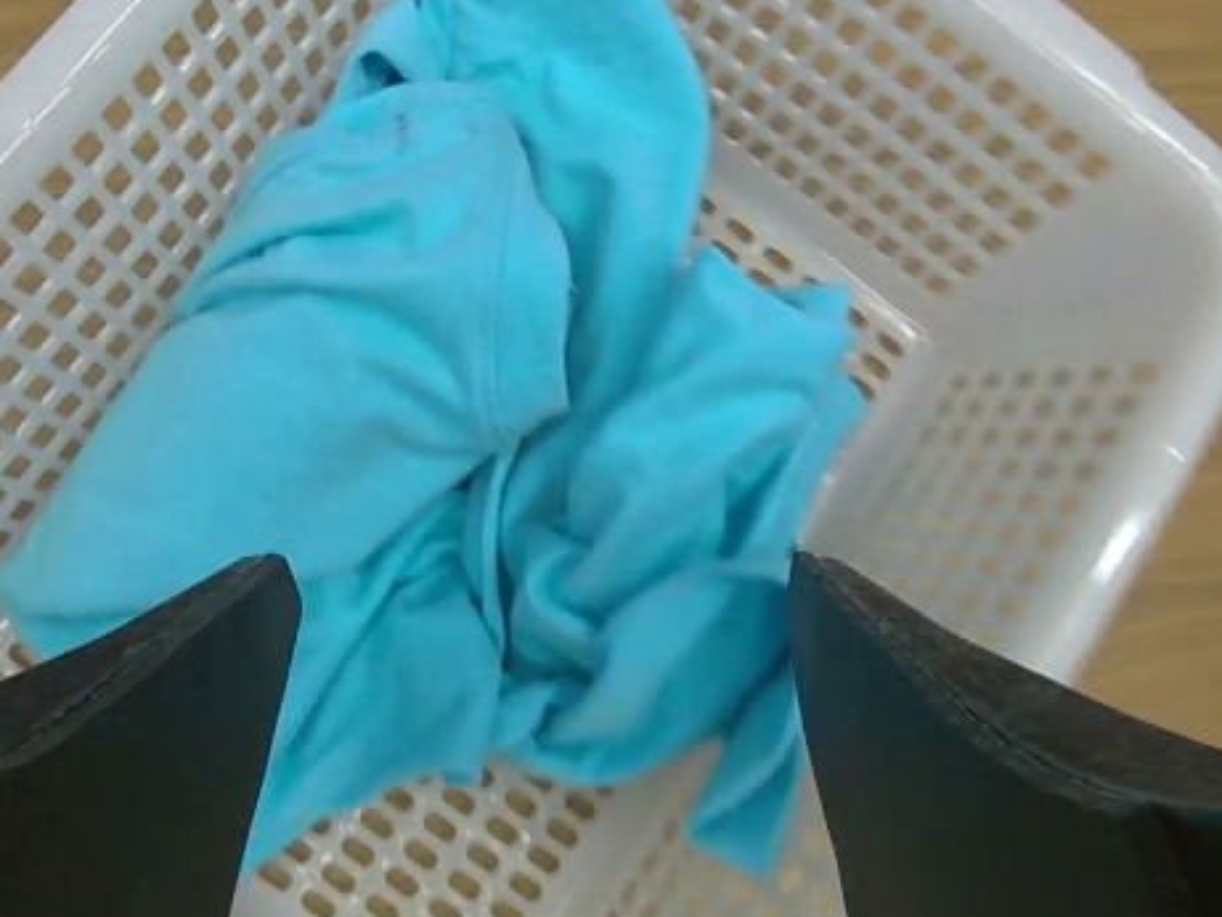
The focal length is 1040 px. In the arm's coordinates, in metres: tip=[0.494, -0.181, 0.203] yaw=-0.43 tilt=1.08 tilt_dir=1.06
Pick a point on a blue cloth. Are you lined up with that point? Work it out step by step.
Blue cloth: pixel (510, 406)
Spot straight below the gripper: (484, 614)
Offset right in the image ≈ 0.003 m
Offset up in the image ≈ 0.049 m
Image right, in the arm's axes = (cos(yaw), sin(yaw)) = (cos(-0.43), sin(-0.43)) = (0.909, -0.417)
Image up, in the arm's axes = (-sin(yaw), cos(yaw)) = (0.417, 0.909)
Move = offset right × image right + offset up × image up = 0.003 × (0.909, -0.417) + 0.049 × (0.417, 0.909) = (0.023, 0.043) m
New position = tip + move = (0.494, -0.181) + (0.023, 0.043) = (0.517, -0.138) m
Distance to move = √(0.023² + 0.043²) = 0.049 m
Lined up (within 0.02 m)? 0.049 ≥ 0.02, so no
